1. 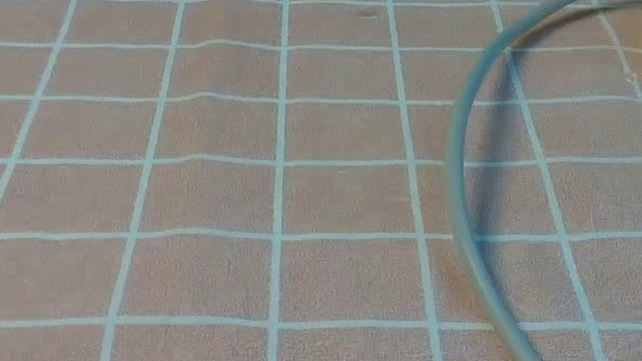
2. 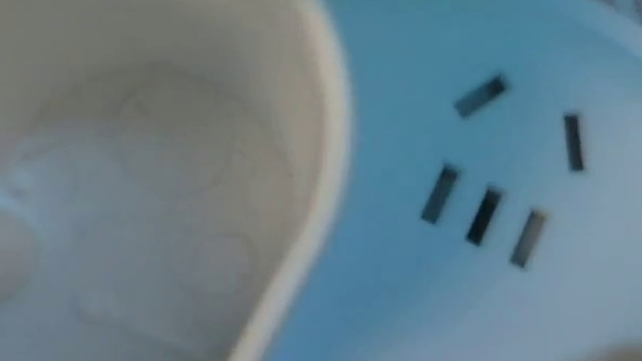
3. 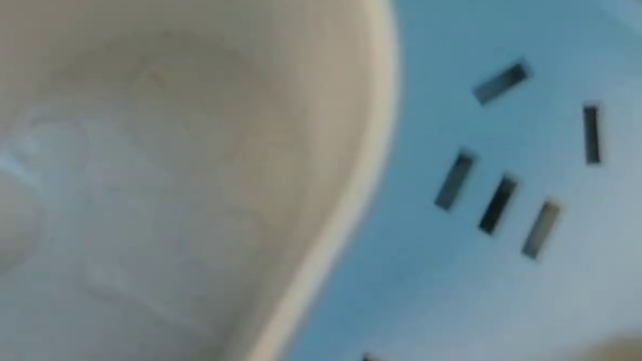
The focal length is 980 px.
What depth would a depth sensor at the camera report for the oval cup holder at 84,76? I'd say 119mm.
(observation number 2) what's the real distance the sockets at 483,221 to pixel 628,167 They're about 19mm apart.
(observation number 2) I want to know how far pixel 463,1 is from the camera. The camera is 120mm from pixel 463,1.
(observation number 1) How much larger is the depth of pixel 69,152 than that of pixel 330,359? 77mm farther.
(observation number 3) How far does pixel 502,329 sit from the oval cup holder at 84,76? ~59mm
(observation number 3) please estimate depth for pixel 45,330 117mm or so.
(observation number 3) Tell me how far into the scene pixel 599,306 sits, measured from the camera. Close to 119mm.
